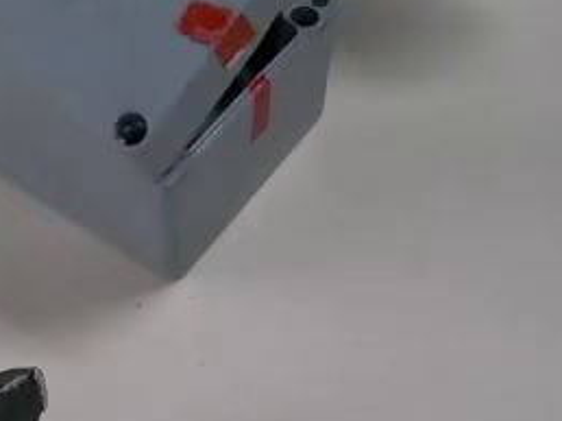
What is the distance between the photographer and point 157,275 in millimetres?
232

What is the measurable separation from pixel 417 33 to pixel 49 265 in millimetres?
139

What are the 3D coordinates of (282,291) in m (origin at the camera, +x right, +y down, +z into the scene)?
(0.000, 0.022, 0.231)

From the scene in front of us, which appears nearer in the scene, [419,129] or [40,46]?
[40,46]

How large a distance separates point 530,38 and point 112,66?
0.151 metres

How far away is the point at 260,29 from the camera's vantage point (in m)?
0.206

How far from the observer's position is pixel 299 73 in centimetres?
22.5

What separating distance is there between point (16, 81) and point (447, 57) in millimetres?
143

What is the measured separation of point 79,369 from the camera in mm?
215

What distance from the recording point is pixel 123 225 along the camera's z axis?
0.726 ft

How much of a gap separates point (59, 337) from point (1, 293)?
0.070 feet

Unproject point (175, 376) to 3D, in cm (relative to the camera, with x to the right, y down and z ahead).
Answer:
(-2.7, 4.2, 21.5)

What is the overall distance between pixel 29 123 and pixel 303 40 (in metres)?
0.068

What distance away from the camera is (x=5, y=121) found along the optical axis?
0.700 feet

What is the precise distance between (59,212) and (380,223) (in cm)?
9.0

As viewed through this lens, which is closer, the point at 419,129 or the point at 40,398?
the point at 40,398

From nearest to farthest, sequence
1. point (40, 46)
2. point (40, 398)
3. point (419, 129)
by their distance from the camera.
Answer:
point (40, 398)
point (40, 46)
point (419, 129)

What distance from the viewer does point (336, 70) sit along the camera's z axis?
0.276 m

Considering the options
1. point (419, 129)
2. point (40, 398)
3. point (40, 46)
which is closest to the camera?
point (40, 398)

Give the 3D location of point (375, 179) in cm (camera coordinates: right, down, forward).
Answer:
(2.8, -0.8, 25.4)

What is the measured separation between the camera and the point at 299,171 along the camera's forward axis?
255 mm

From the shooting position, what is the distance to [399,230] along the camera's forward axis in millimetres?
244
